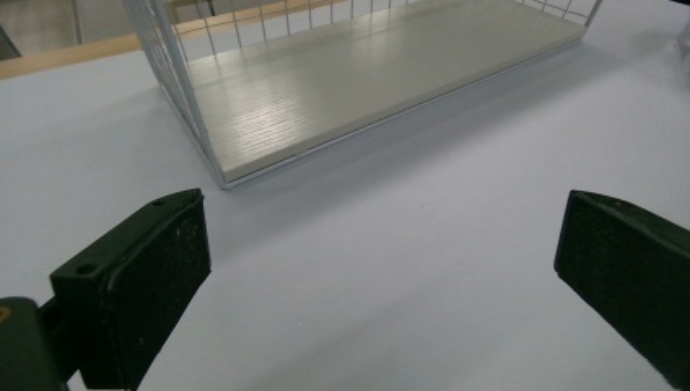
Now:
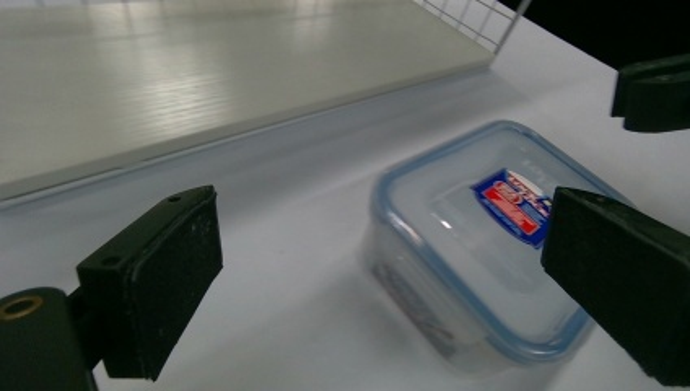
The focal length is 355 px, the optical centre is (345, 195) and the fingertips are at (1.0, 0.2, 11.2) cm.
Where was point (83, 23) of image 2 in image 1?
[216, 68]
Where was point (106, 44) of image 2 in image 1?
[230, 82]
